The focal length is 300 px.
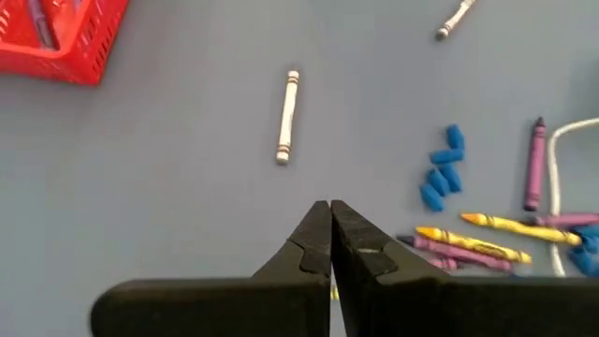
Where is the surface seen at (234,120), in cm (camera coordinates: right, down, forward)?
(-4.9, -3.7, 23.8)

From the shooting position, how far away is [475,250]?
0.229 m

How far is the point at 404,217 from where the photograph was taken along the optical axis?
23.4 cm

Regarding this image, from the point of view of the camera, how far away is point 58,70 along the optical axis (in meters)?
0.201

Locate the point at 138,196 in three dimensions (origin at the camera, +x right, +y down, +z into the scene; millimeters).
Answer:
(-111, 20, 213)

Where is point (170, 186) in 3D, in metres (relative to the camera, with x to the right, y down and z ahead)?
(-0.091, 0.014, 0.218)

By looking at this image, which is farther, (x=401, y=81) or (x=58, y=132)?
(x=401, y=81)

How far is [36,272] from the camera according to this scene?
0.191 meters

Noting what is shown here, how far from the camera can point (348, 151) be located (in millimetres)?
244

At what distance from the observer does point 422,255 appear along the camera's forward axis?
0.225 m

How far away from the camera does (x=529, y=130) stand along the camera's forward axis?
27.4 cm

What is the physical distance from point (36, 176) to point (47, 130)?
0.034m

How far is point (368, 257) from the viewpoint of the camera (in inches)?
2.61

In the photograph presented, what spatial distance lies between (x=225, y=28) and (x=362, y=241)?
0.805ft

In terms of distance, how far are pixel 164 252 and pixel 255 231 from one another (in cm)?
6.3

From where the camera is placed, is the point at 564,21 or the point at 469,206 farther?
the point at 564,21

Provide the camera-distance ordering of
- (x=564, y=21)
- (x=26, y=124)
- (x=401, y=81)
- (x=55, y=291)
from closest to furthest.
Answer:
(x=55, y=291) < (x=26, y=124) < (x=401, y=81) < (x=564, y=21)

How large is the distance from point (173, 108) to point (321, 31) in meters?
0.146

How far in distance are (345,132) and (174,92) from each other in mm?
140

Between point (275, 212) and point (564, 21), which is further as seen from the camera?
point (564, 21)

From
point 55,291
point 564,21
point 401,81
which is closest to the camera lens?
point 55,291

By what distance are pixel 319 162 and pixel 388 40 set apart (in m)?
0.139

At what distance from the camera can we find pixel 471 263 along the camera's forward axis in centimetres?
22.9
